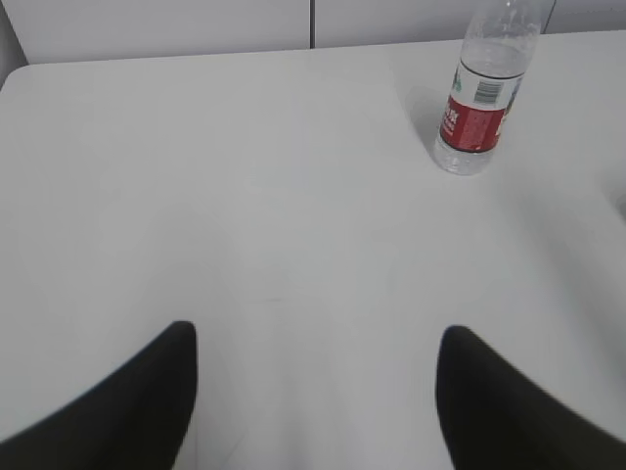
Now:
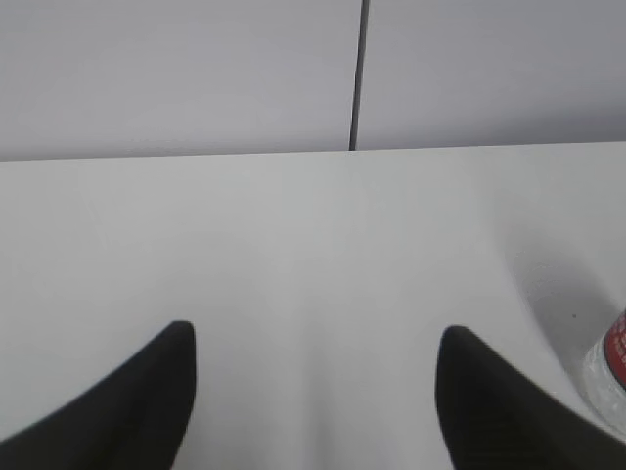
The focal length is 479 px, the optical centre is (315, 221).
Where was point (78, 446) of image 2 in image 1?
on the gripper
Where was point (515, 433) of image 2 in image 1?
on the gripper
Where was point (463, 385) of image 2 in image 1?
on the gripper
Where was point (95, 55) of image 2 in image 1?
out of view
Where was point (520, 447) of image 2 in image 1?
on the gripper
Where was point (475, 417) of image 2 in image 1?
on the gripper
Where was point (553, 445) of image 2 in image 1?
on the gripper
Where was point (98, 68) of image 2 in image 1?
out of view
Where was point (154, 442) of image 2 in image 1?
on the gripper
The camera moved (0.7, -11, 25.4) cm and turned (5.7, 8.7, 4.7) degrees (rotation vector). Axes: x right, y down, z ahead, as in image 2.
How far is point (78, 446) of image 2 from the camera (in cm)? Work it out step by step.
Match in image 1: it moves with the camera, so can't triangulate
Depth by eye ~ 6.8 cm
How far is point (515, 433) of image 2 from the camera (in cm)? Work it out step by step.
Match in image 1: it moves with the camera, so can't triangulate
Depth by eye ~ 7.8 cm
